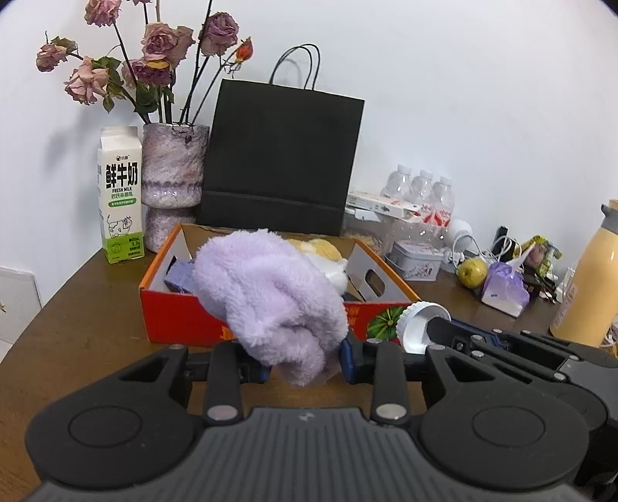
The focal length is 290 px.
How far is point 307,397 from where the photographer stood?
0.26 meters

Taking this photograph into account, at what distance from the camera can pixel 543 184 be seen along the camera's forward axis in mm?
702

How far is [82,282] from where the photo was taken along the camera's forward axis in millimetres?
351

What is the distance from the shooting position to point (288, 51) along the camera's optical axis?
0.47 metres

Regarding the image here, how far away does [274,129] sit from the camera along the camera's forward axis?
44.5 centimetres

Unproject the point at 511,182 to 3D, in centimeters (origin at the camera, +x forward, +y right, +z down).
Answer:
(67.8, 61.0, -22.7)

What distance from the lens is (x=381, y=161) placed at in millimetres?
606

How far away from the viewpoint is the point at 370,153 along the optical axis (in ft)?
1.95

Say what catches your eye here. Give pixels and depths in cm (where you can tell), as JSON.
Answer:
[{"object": "open orange-red cardboard box", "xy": [182, 321], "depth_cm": 27.7}, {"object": "fluffy lilac cloth", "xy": [267, 297], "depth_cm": 9.6}, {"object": "yellow flask", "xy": [591, 286]}]

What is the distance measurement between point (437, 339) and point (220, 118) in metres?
0.45

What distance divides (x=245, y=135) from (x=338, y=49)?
293mm

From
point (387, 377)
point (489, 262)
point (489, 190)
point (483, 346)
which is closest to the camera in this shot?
point (387, 377)

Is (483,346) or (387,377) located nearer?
(387,377)

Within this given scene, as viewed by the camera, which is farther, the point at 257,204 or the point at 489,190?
the point at 489,190

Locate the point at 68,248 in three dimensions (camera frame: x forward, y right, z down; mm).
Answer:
(547, -608, -24)

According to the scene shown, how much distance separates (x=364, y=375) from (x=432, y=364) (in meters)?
0.03

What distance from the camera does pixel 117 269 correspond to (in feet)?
1.35

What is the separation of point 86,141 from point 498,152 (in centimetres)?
103.9
